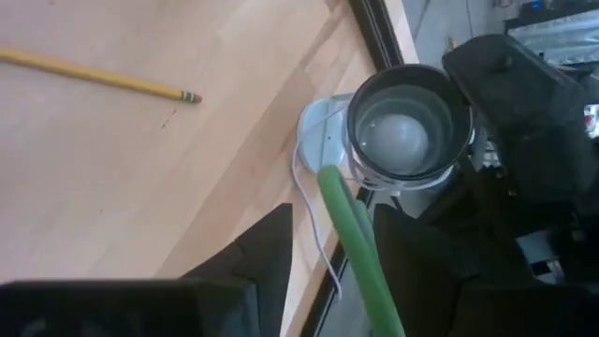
Operator question: how far should I jog the arm left/right and up/down to center on the pencil? Roughly is fine. About 18 centimeters left and 5 centimeters up.
How much distance separates the camera from the pencil? Roughly is fine. I'd estimate 18 centimeters.
